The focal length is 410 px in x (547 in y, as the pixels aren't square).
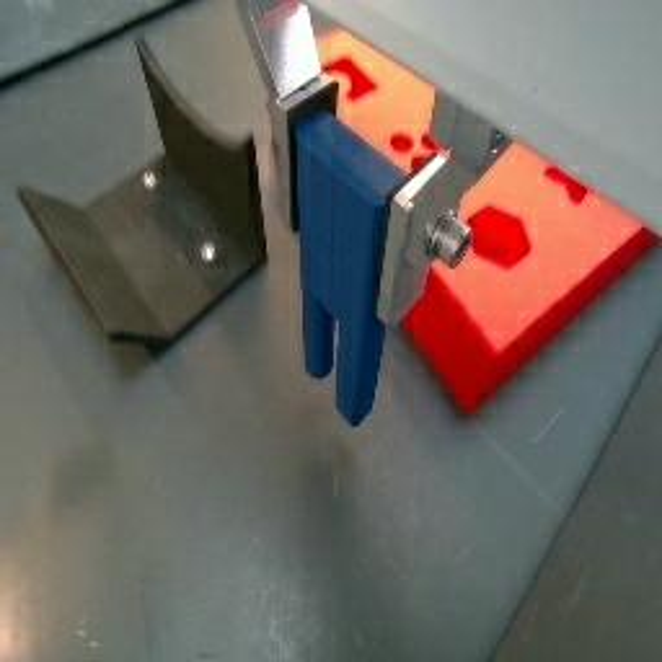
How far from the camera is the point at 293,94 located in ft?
0.422

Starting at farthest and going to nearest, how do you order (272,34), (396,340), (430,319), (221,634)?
(396,340), (430,319), (221,634), (272,34)

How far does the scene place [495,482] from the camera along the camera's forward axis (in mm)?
213

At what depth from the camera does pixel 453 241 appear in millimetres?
106

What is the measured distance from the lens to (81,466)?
215 millimetres

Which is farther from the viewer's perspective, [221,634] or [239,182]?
[239,182]

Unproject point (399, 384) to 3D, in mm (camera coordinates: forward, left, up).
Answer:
(239, -45, -22)

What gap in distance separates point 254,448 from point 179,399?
0.051 metres

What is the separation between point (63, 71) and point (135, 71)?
6.9 centimetres

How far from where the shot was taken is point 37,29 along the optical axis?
37.7 cm

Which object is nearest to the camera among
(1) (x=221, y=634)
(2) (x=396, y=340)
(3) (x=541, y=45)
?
(3) (x=541, y=45)

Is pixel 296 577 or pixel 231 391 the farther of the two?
pixel 231 391

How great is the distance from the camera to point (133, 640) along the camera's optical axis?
18.1cm

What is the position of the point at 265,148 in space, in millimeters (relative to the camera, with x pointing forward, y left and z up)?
(334, 48, 115)

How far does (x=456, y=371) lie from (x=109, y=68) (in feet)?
1.260

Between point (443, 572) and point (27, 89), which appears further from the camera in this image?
point (27, 89)

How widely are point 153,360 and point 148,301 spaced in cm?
3.0

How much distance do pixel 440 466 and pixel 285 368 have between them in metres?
0.097

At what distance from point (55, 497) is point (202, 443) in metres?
0.076

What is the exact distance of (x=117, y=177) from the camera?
0.317 m

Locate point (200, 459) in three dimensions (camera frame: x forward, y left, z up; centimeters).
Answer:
(21.8, 6.6, -5.1)

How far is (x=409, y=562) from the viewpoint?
19.6cm

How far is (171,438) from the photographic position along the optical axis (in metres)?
0.223
